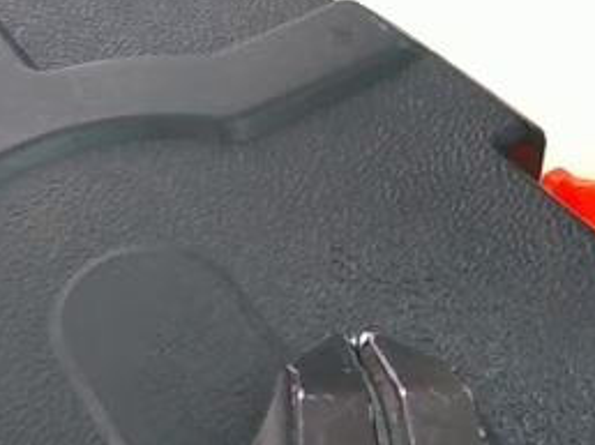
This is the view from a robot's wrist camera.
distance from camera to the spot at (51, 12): 16.9 centimetres
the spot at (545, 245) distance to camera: 12.5 centimetres
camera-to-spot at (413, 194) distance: 13.1 centimetres
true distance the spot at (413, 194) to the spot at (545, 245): 2.0 centimetres
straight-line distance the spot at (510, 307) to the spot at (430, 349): 1.3 centimetres
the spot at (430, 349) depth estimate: 11.2 centimetres
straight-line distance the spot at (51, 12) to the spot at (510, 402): 11.0 centimetres
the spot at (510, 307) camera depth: 11.8 centimetres
